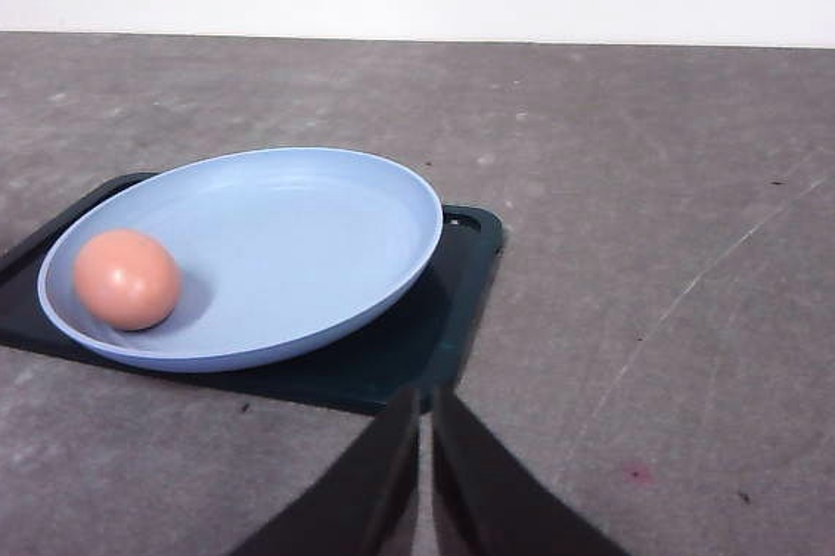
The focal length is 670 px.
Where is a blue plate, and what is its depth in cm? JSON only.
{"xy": [294, 242], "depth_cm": 37.6}
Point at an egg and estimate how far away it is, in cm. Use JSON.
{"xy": [126, 276], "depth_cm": 30.0}
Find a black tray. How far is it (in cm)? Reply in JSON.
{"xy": [418, 342], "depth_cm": 30.7}
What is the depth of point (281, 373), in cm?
29.1
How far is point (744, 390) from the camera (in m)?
0.282
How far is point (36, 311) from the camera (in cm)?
33.9
